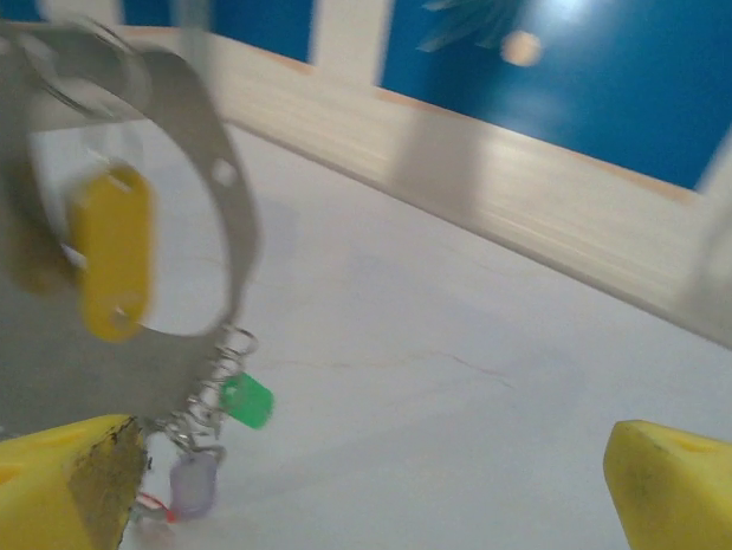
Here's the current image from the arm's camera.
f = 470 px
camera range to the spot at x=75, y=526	7.5 centimetres
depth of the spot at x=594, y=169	52.1 centimetres
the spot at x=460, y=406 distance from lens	34.6 centimetres
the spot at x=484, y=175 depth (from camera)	60.1 centimetres
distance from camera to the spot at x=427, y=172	64.8 centimetres
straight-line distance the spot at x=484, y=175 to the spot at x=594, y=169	13.2 centimetres
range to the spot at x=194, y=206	53.8 centimetres
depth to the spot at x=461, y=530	26.5 centimetres
